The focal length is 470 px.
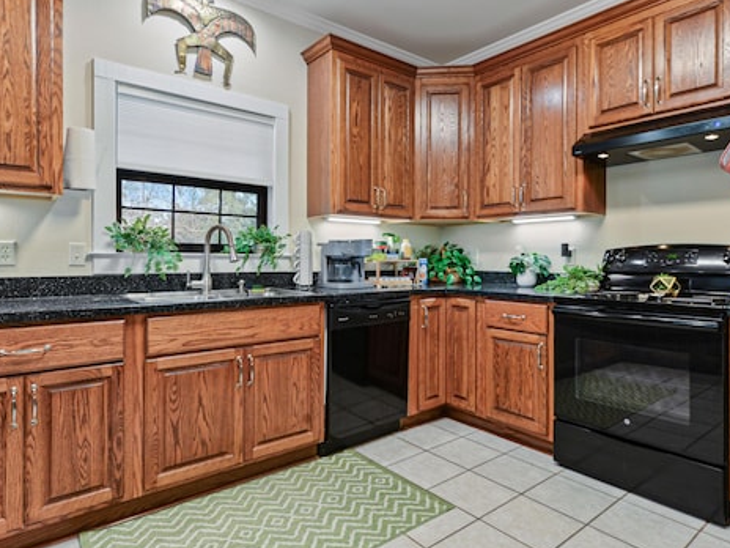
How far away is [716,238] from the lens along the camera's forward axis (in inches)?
97.7

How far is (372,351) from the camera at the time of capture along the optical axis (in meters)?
2.83

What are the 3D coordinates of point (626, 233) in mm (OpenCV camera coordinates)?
(1673, -256, 2878)

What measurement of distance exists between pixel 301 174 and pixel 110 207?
119 cm

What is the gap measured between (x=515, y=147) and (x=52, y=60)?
2596 millimetres

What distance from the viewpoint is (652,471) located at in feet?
7.00

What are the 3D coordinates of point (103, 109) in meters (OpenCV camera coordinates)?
(-1.34, -0.85, 2.50)

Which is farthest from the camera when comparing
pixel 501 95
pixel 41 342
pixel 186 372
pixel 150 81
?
pixel 501 95

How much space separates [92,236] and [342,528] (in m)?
1.87

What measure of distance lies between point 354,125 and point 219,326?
5.44ft

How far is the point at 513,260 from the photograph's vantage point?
3.29 metres

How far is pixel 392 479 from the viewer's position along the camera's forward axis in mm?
2398

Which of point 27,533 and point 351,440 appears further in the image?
point 351,440

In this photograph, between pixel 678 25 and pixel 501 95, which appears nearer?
pixel 678 25

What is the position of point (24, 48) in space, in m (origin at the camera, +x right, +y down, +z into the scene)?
(-1.41, -0.95, 2.04)

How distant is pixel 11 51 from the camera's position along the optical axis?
202 cm

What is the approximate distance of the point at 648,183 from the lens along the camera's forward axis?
2779 millimetres

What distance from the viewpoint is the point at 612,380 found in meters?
2.29

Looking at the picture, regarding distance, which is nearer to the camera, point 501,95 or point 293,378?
point 293,378

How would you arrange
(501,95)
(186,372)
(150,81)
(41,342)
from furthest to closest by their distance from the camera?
(501,95)
(150,81)
(186,372)
(41,342)

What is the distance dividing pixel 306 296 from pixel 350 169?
1.04m

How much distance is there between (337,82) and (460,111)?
38.0 inches

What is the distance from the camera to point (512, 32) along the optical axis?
333 cm
